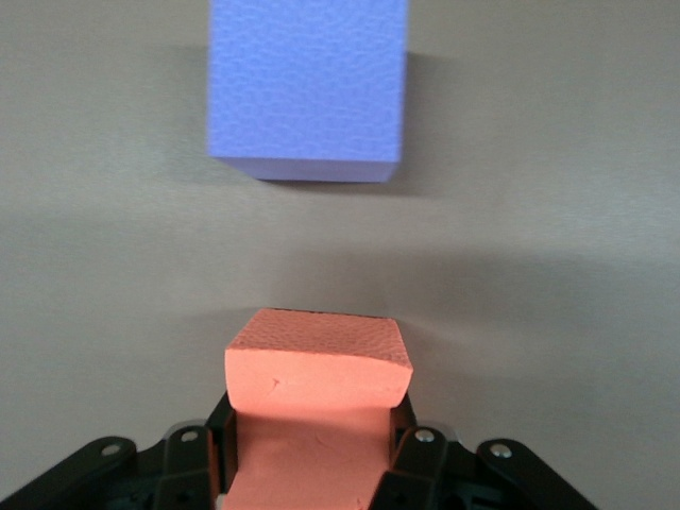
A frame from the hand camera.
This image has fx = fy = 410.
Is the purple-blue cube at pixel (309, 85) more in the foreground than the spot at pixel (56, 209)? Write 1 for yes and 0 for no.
1
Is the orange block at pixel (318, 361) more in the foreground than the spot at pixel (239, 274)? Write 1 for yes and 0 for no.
1
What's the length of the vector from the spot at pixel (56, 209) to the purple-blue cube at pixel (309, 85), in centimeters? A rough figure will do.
14 cm
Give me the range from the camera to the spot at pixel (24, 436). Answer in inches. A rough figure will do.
8 in
